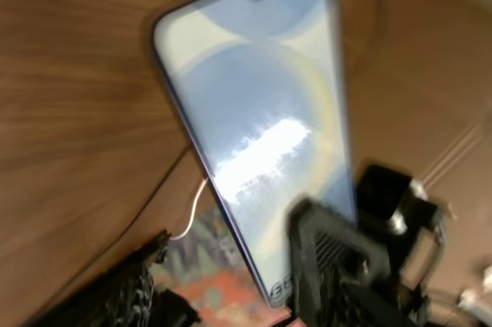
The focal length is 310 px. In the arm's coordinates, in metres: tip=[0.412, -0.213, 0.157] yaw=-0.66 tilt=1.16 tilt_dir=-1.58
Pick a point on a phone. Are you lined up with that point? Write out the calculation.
Phone: pixel (247, 51)
Going straight down, the gripper lands: left of the image
Offset right in the image ≈ 0.062 m
Offset up in the image ≈ 0.011 m
Image right, in the arm's axes = (cos(yaw), sin(yaw)) = (cos(-0.66), sin(-0.66)) = (0.790, -0.613)
Image up, in the arm's axes = (-sin(yaw), cos(yaw)) = (0.613, 0.790)
Move = offset right * image right + offset up * image up = 0.062 * (0.790, -0.613) + 0.011 * (0.613, 0.790) = (0.056, -0.029) m
Target = tip + move = (0.412, -0.213) + (0.056, -0.029) = (0.468, -0.242) m
Distance to move = sqrt(0.056^2 + (-0.029)^2) = 0.063 m
Lined up (within 0.02 m)? 0.063 >= 0.02, so no
